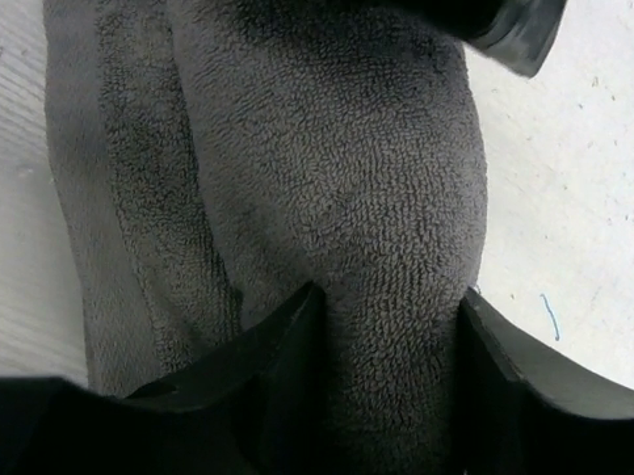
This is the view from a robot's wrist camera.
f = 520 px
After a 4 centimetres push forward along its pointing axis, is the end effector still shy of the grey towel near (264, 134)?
no
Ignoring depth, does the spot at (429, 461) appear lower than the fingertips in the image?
yes
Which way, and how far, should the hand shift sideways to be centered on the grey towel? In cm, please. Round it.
left 3 centimetres
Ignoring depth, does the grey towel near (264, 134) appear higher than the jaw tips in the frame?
yes
